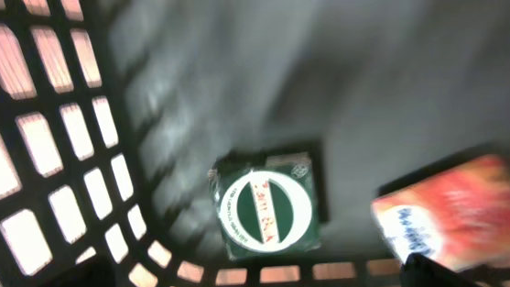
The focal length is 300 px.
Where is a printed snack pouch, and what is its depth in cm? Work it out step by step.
Position in the image: (463, 218)
Edge pixels: (443, 172), (479, 263)
Span in pixels = sqrt((479 - 443)**2 + (263 - 172)**2) = 98 px
Actual span ~ 5.2 cm
Depth = focal length * actual span / span in pixels = 300 * 5.2 / 98 = 15.9 cm
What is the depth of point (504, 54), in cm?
16.8
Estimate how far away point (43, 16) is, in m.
0.138
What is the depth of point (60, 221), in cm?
13.8
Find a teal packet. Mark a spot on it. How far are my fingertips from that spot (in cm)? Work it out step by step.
Where the fingertips would meet: pixel (252, 271), depth ~ 9.5 cm
Teal packet: pixel (264, 193), depth ~ 18.0 cm
Ahead = object depth - fingertip depth = 18.0 - 9.5 = 8.5 cm
Right of the fingertips ~ 0.6 cm
Down from the fingertips ~ -1.7 cm
Distance = sqrt(ahead**2 + right**2 + down**2) = sqrt(8.5**2 + 0.6**2 + (-1.7)**2) = 8.7 cm
